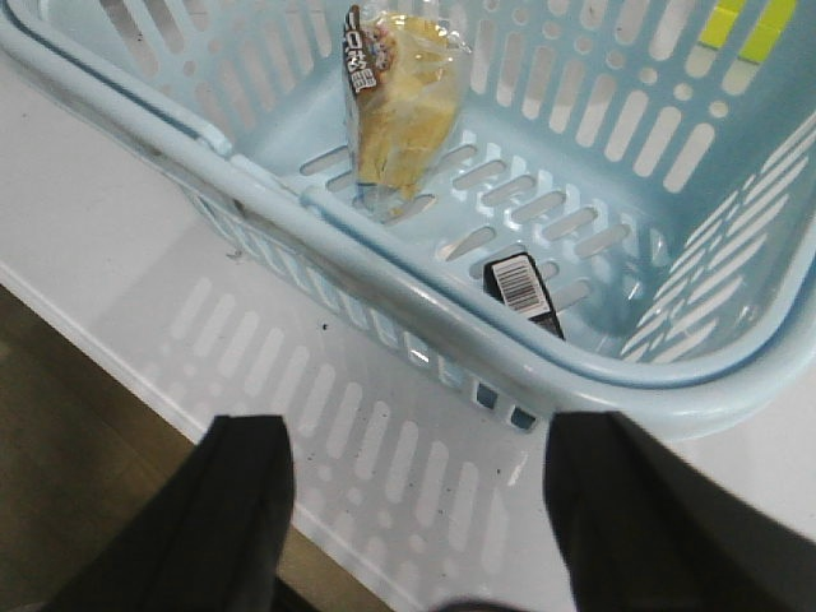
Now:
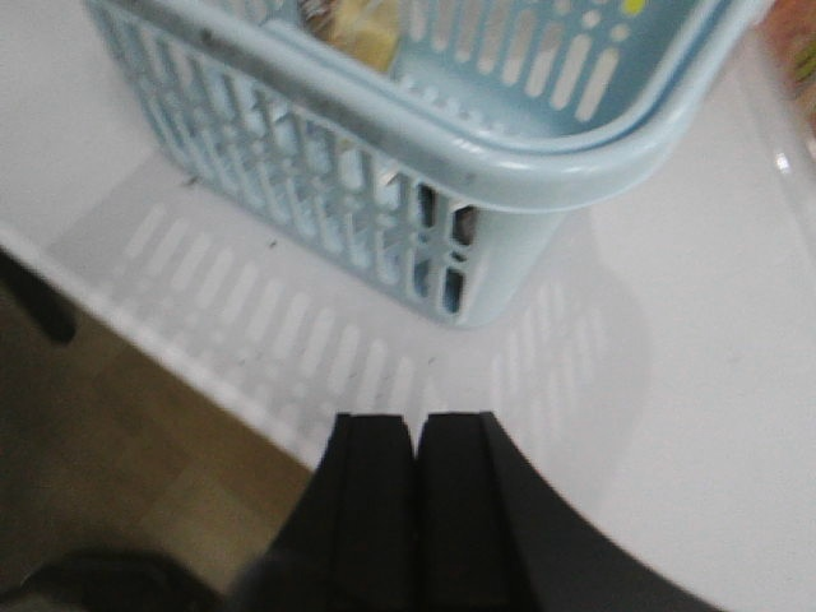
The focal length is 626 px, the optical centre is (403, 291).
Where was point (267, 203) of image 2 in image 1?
[317, 293]
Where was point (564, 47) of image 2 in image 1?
[650, 117]
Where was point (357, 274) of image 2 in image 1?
[414, 367]
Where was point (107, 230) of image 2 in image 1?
[154, 305]
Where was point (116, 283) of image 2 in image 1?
[164, 367]
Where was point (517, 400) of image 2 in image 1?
hidden
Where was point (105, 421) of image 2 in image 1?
hidden
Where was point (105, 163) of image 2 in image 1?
[151, 229]
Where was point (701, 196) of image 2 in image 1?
hidden
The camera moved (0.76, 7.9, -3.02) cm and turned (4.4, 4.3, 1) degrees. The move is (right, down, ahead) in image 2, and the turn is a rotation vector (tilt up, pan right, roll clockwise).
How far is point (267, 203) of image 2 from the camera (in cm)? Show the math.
Match in image 1: (317, 293)
Lens distortion: small
With the camera's turn undone = (317, 293) rotated by (-4.4, -4.3, -1) degrees = (269, 343)
Disparity in y = 343 - 203 = 140 px
Pixels from centre = 343 - 291 = 52 px
Depth = (focal length × move down - pixels from centre × move ahead) / disparity = (626 × 7.9 - 52 × (-3.02)) / 140 = (4945.4 - (-157.04)) / 140 = 5102.44 / 140 = 36.4 cm
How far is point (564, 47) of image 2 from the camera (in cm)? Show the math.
Match in image 1: (650, 117)
Lens distortion: small
With the camera's turn undone = (650, 117) rotated by (-4.4, -4.3, -1) degrees = (591, 168)
Disparity in y = 168 - 47 = 121 px
Pixels from centre = 168 - 291 = -123 px
Depth = (focal length × move down - pixels from centre × move ahead) / disparity = (626 × 7.9 - (-123) × (-3.02)) / 121 = (4945.4 - 371.46) / 121 = 4573.94 / 121 = 37.8 cm
